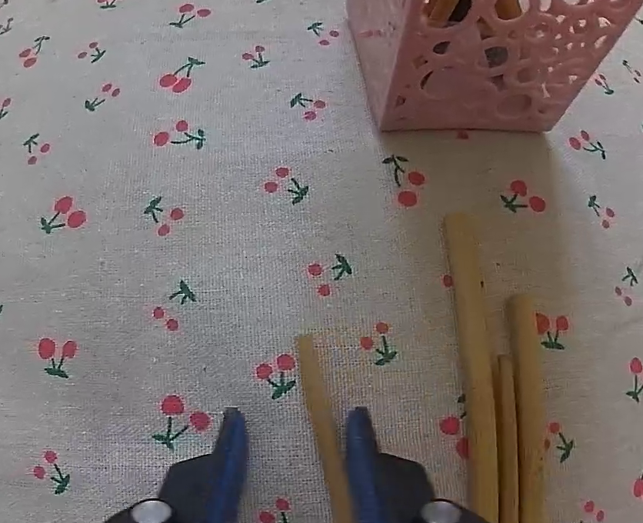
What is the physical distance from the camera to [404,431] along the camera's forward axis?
0.406 ft

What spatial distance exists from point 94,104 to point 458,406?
0.160 meters

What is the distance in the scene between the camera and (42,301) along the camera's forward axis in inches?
5.05

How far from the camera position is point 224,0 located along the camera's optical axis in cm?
17.5

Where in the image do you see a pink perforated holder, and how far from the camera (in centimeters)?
(490, 40), 11.5 centimeters

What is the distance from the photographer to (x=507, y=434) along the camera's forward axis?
0.402 ft

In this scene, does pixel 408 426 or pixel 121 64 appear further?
pixel 121 64

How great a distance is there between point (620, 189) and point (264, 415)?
155 millimetres

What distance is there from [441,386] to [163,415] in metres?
0.079

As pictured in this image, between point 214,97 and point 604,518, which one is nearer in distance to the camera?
point 604,518

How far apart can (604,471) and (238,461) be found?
0.115m

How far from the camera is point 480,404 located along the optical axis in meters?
0.123

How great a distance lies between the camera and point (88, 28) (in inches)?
6.61

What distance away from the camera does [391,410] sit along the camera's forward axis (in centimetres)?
12.6

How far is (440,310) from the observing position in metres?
0.136

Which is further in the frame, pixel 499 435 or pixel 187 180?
pixel 187 180

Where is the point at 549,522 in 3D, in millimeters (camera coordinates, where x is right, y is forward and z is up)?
(71, 116, -77)

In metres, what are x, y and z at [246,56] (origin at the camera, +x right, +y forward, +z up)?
(-0.027, 0.165, 0.077)
